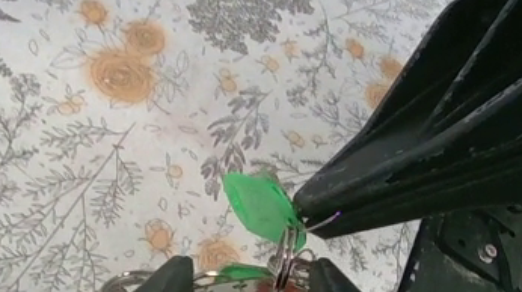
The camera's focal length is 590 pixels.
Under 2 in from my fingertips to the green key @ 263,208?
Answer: Yes.
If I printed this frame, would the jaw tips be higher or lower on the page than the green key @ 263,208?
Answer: Lower.
